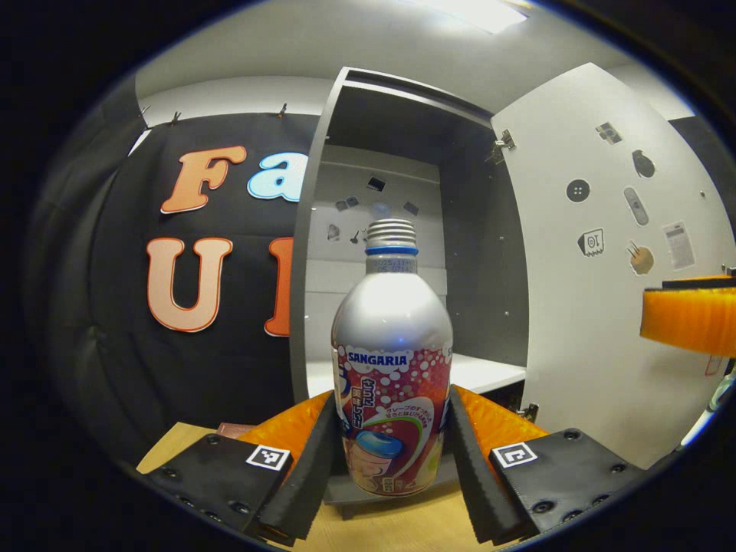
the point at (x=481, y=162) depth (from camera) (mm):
481
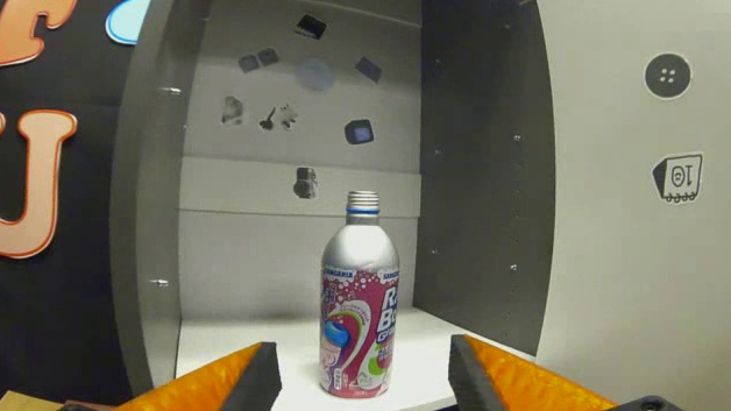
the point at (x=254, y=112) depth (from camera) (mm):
488
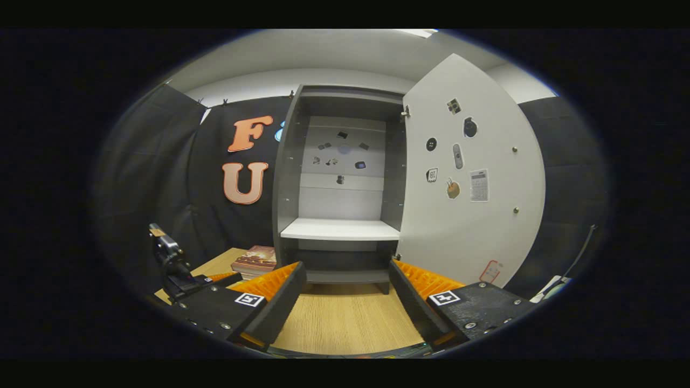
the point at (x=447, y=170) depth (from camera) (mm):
291
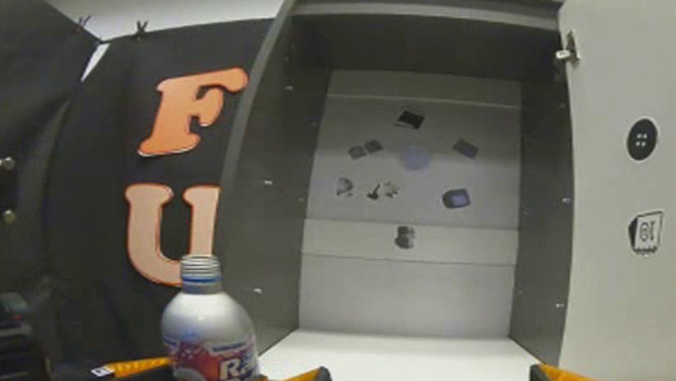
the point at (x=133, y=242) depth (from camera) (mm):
861
